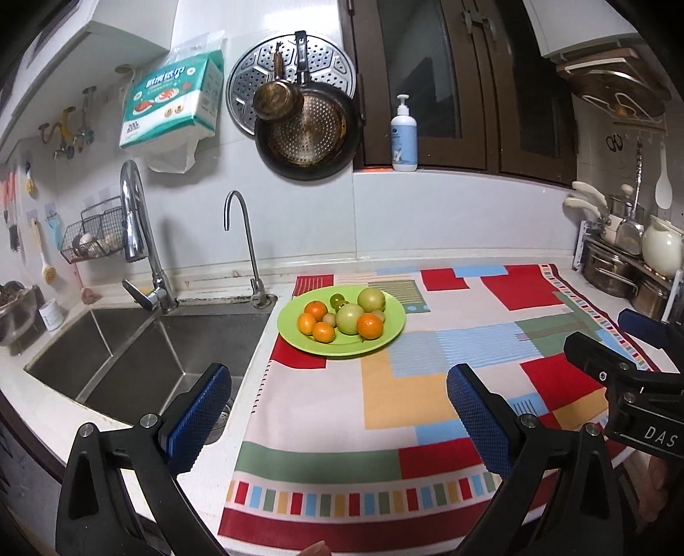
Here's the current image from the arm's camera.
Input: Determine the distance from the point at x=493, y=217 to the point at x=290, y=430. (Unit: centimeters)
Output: Roughly 63.5 centimeters.
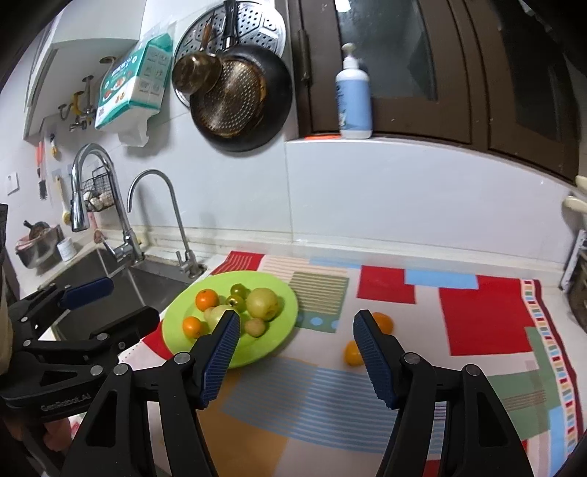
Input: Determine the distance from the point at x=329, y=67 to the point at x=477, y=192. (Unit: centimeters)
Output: Roughly 36.5 centimeters.
